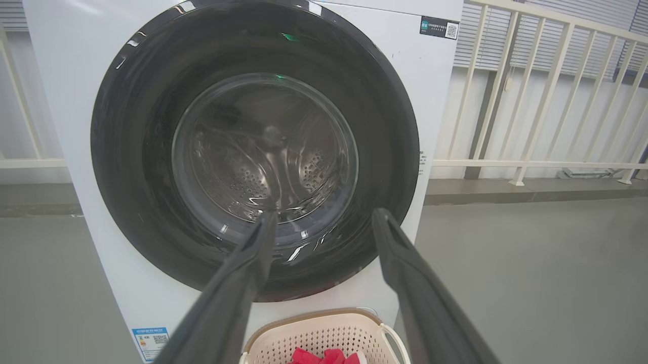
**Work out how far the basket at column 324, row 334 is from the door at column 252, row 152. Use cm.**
roughly 41.2cm

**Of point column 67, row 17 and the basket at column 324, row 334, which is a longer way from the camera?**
the basket at column 324, row 334

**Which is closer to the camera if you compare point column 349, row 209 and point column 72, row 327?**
point column 349, row 209

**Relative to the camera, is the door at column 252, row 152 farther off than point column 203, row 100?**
yes

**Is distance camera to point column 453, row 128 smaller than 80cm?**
no

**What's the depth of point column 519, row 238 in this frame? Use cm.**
roughly 104.9cm

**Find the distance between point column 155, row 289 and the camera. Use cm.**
roughly 43.9cm

